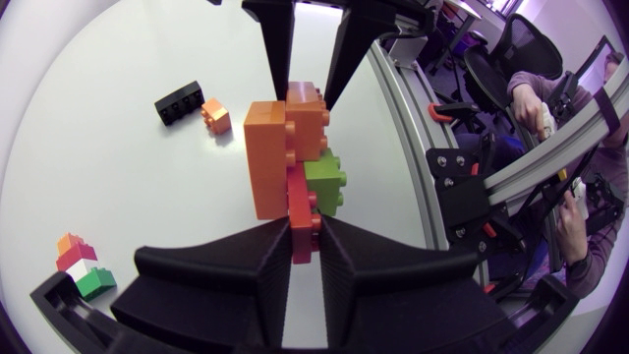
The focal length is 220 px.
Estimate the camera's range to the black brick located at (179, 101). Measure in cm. 23.7 cm
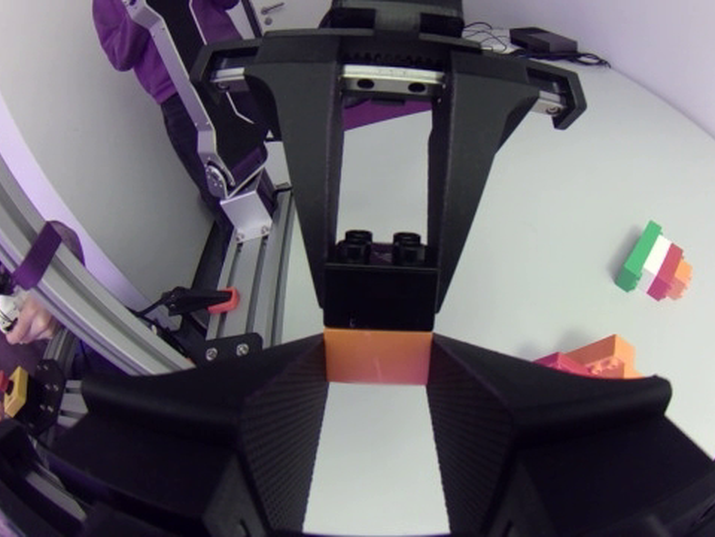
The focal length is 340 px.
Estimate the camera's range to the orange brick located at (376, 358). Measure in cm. 9.6 cm
